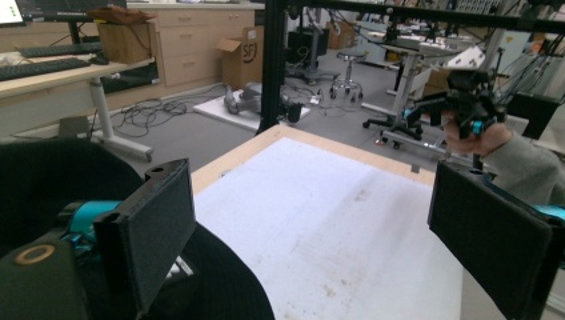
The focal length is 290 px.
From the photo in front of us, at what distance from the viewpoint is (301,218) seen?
572 millimetres

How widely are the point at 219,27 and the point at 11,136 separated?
6.979ft

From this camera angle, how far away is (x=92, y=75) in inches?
53.09

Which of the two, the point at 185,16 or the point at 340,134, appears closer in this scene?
the point at 340,134

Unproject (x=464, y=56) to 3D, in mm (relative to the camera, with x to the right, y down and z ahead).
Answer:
(297, -169, 470)

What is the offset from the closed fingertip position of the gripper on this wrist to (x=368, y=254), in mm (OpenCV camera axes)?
(140, 157, 391)

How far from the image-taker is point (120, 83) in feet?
8.463

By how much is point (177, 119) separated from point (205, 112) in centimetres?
25.0

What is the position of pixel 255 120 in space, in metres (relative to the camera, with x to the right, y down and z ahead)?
(-0.238, -0.340, 2.503)

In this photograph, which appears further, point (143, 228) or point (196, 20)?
point (196, 20)

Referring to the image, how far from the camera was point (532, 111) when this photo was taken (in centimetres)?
243.4

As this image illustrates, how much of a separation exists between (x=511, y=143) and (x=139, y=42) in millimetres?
1659

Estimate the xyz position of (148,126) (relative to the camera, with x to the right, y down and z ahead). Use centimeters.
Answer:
(-108.9, -27.6, 234.0)

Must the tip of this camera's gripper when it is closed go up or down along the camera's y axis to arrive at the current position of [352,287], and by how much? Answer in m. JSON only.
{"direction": "down", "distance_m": 0.188}

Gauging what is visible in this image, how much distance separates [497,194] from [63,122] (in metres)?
2.715

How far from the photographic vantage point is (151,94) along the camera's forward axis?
9.307 feet

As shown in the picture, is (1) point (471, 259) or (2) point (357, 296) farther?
(2) point (357, 296)

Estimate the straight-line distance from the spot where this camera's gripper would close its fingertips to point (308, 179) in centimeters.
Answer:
58.6

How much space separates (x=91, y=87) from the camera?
1.785 meters

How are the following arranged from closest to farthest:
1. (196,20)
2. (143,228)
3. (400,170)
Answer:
(143,228) < (400,170) < (196,20)

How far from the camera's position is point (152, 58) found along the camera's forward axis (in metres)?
1.648

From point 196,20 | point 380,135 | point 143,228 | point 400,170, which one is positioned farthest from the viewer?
point 196,20

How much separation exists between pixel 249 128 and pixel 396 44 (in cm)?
126.2

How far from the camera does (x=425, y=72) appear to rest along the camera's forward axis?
3038 millimetres

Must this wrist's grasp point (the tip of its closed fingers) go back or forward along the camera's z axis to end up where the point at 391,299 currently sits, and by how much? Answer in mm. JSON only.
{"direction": "forward", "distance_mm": 316}

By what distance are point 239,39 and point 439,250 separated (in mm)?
3114

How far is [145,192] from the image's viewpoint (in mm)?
72
